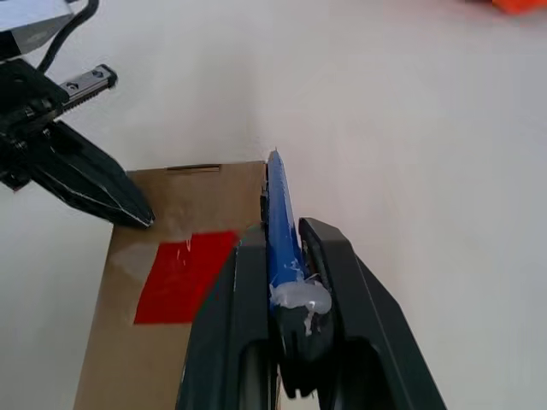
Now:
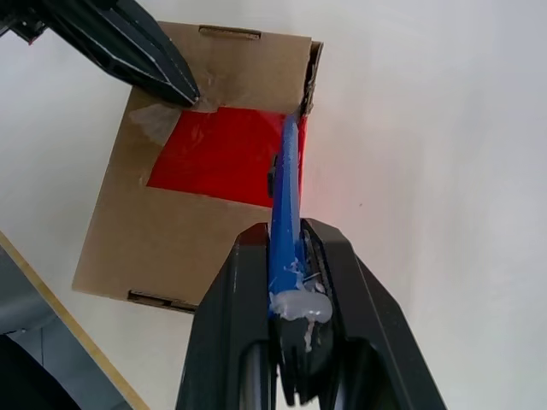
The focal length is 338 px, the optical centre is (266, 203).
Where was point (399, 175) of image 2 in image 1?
hidden
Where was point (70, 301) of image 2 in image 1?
out of view
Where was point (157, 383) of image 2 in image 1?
out of view
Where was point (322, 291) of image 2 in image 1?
on the gripper
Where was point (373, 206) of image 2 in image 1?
hidden
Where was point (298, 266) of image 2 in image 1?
on the gripper
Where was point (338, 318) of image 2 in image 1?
on the gripper
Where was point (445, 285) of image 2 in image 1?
out of view
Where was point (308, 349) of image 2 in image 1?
on the gripper
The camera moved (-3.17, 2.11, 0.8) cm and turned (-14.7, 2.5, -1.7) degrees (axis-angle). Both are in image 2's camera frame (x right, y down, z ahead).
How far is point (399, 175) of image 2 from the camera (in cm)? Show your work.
Match in image 1: hidden, so can't triangulate
Estimated depth ≈ 21.4 cm
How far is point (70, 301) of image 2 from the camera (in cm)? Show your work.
Match in image 1: out of view, so can't triangulate
Estimated depth ≈ 20.6 cm
